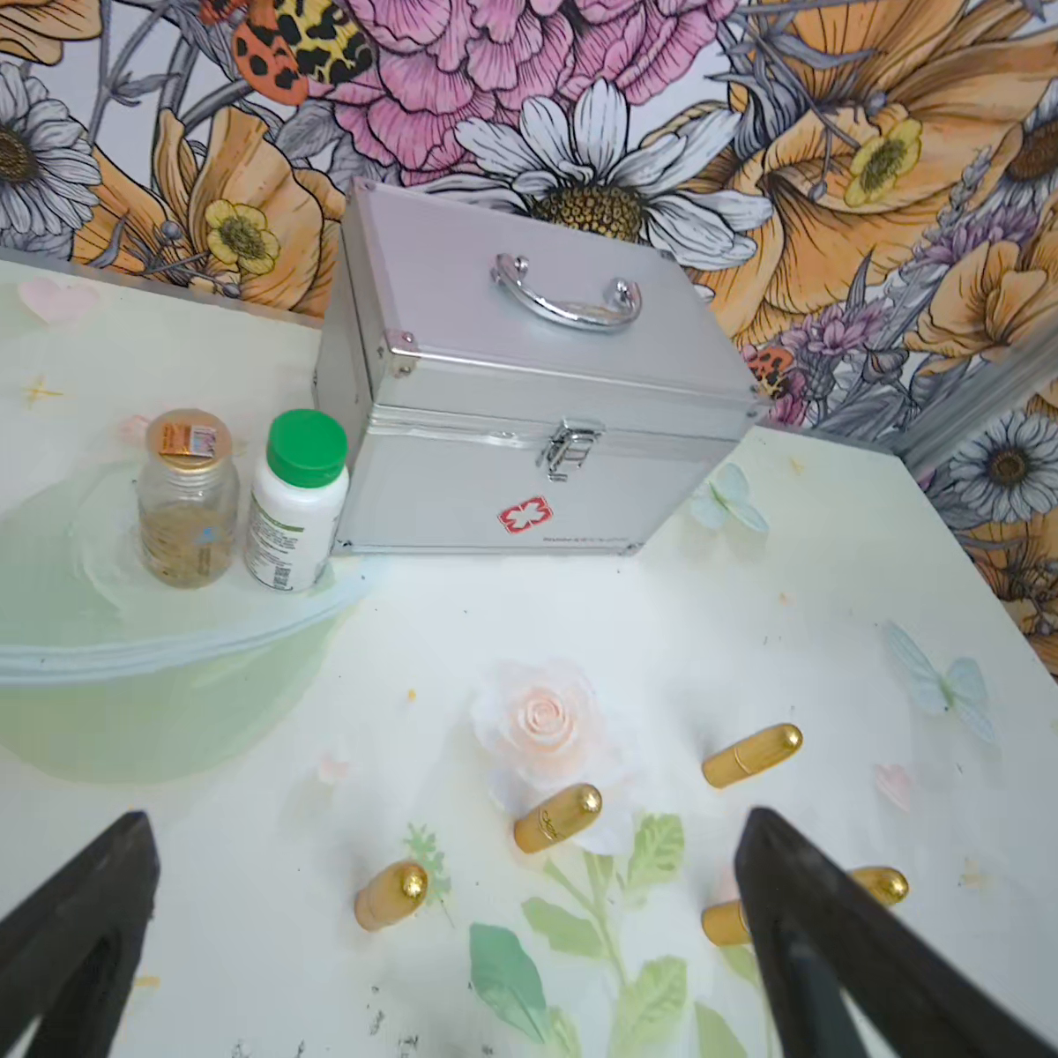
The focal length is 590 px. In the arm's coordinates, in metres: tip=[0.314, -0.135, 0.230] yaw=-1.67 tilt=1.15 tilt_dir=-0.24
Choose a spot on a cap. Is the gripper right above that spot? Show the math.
Cap: at (305, 438)
Spot straight below the gripper: (302, 951)
Offset right in the image ~ -0.039 m
Offset up in the image ~ 0.196 m
Image right, in the arm's axes = (cos(yaw), sin(yaw)) = (cos(-1.67), sin(-1.67)) = (-0.099, -0.995)
Image up, in the arm's axes = (-sin(yaw), cos(yaw)) = (0.995, -0.099)
Move = offset right * image right + offset up * image up = -0.039 * (-0.099, -0.995) + 0.196 * (0.995, -0.099) = (0.199, 0.019) m
New position = tip + move = (0.314, -0.135) + (0.199, 0.019) = (0.513, -0.116) m
Distance to move = sqrt(0.199**2 + 0.019**2) = 0.200 m
Lined up (within 0.02 m)? 0.200 >= 0.02, so no
